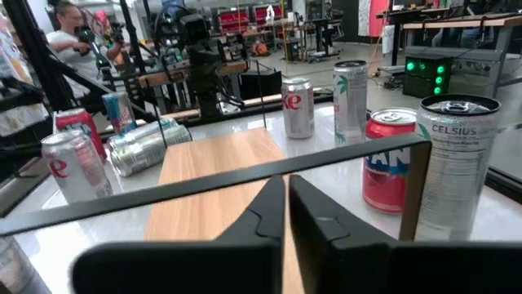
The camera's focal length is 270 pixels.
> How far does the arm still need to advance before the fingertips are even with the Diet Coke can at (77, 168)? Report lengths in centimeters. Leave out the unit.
26.1
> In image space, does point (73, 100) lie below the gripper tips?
no
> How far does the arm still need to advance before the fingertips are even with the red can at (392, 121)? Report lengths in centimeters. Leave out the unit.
23.7
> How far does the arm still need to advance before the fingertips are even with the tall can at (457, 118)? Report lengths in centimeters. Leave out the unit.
11.3
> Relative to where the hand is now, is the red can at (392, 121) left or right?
right
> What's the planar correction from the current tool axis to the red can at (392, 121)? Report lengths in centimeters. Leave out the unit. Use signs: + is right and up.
+15.9, -3.4
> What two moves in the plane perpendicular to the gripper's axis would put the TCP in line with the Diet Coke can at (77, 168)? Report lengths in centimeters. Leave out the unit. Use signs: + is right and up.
-28.9, -11.4
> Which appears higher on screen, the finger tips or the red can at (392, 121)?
the red can at (392, 121)
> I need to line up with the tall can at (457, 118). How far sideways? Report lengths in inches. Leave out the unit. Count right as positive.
+5.8
